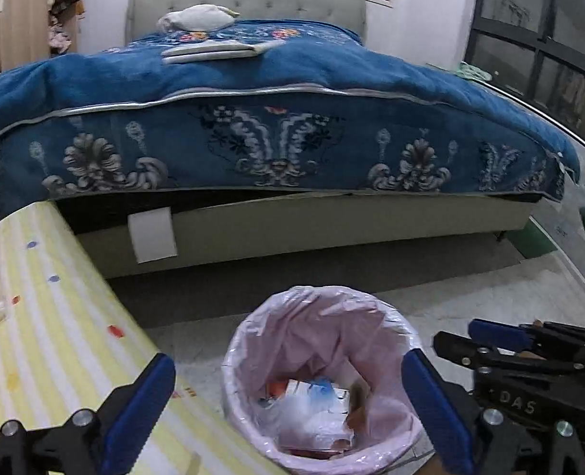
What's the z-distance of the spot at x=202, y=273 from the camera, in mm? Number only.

774

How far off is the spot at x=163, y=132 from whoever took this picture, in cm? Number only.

39.0

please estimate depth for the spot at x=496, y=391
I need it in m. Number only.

0.098

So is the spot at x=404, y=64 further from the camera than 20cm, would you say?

yes

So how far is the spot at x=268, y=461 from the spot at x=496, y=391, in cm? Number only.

15.2

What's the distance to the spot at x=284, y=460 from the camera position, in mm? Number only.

235

